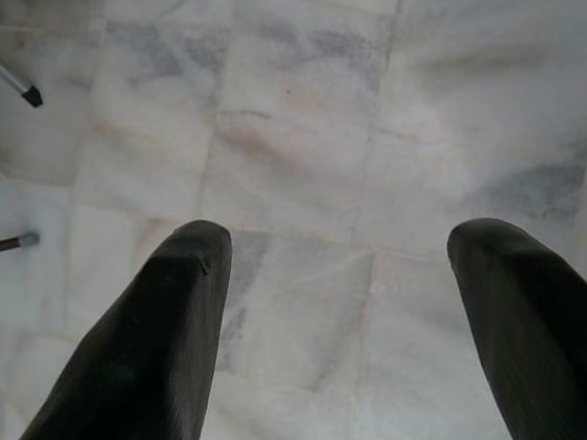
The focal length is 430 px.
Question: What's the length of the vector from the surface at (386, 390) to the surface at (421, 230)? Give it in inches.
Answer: 10.4

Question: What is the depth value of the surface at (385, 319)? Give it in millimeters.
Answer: 689

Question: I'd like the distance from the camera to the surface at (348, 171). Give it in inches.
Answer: 27.9

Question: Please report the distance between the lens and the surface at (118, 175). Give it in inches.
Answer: 32.8

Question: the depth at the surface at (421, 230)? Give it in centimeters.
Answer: 67.6

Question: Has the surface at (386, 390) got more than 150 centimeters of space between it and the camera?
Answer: nope

